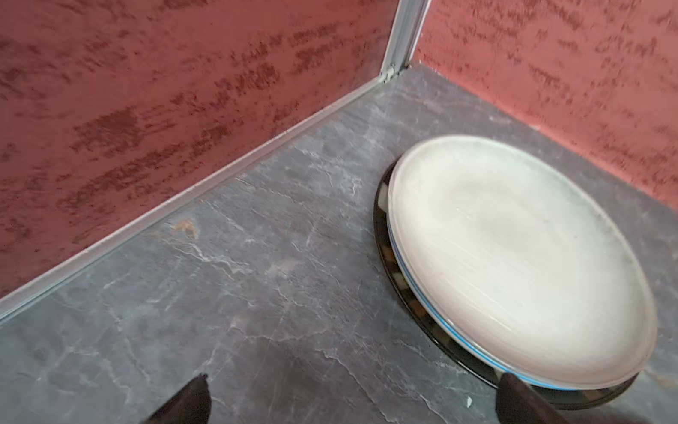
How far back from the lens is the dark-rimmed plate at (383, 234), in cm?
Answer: About 20.6 cm
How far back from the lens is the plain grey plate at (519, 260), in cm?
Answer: About 21.6 cm
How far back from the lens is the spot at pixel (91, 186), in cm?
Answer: About 22.2 cm
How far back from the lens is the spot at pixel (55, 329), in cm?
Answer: About 16.8 cm
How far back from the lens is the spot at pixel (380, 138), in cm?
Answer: About 32.3 cm
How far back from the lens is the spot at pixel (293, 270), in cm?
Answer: About 21.1 cm
